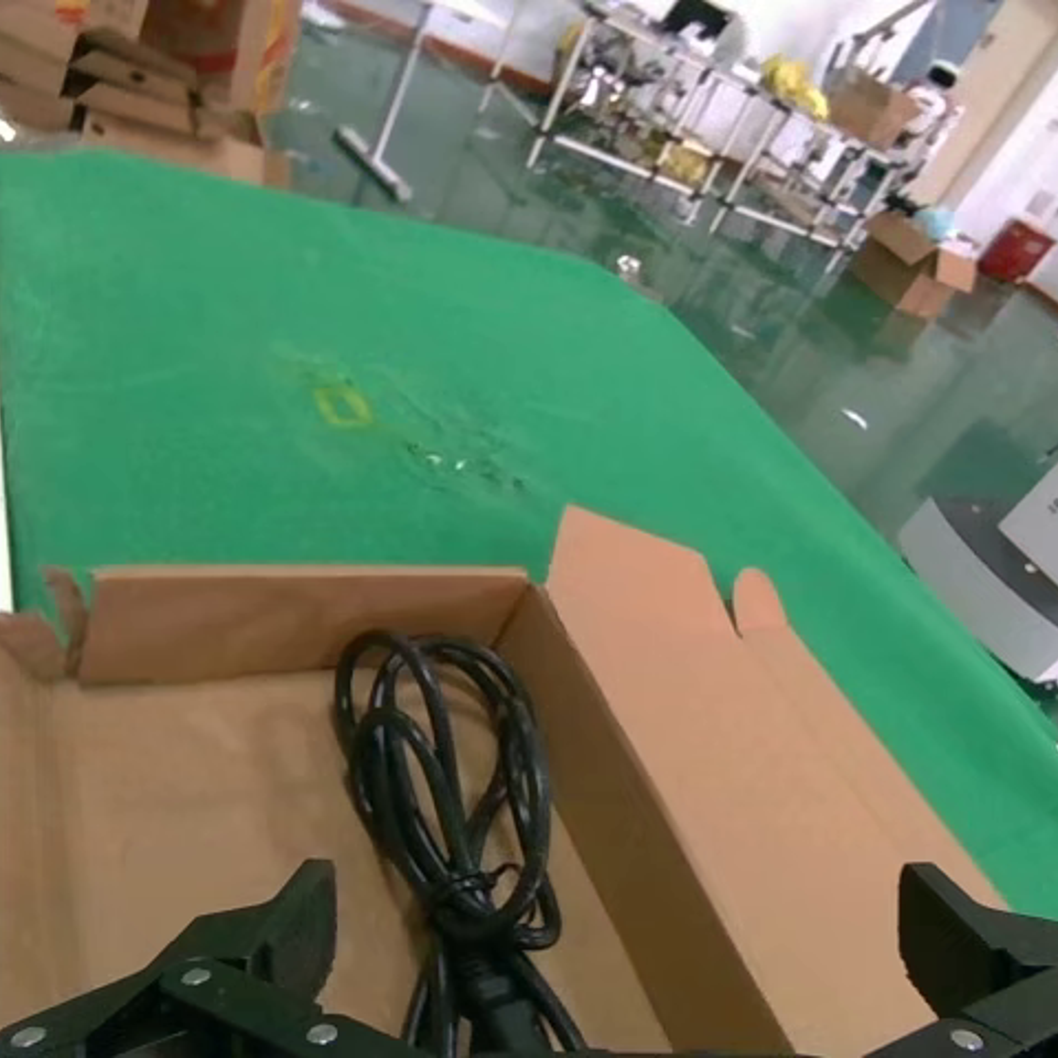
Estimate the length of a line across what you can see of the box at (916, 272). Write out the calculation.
Physical size ≈ 58.1 cm
Endpoints: (867, 242), (951, 294)
Size in pixels = √((951 − 867)² + (294 − 242)²) = 99 px
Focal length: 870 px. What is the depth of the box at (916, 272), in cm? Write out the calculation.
Distance = focal length × physical size ÷ size in pixels = 870 × 58.1 ÷ 99 = 510.6 cm
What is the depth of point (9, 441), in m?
0.380
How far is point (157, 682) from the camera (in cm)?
31.5
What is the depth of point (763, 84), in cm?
410.2
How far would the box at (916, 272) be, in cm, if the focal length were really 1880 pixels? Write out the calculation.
Distance = focal length × physical size ÷ size in pixels = 1880 × 58.1 ÷ 99 = 1103.3 cm
